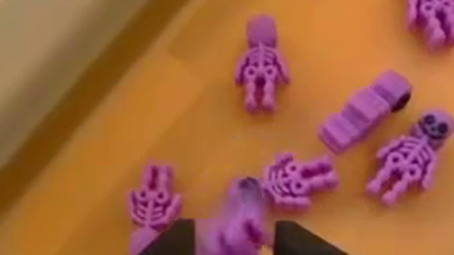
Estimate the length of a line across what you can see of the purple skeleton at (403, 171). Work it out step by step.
Physical size: about 3.2 cm
Edge pixels: (390, 205), (428, 111)
Size in the image = sqrt((428 - 390)^2 + (205 - 111)^2) = 101 px
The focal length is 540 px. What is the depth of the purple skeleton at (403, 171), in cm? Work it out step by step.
Distance from the camera = focal length * physical size / size in the image = 540 * 3.2 / 101 = 17.1 cm
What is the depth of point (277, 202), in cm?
16.9
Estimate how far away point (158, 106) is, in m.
0.198
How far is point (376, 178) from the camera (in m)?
0.165
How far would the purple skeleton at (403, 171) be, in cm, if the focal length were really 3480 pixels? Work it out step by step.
Distance from the camera = focal length * physical size / size in the image = 3480 * 3.2 / 101 = 110.3 cm
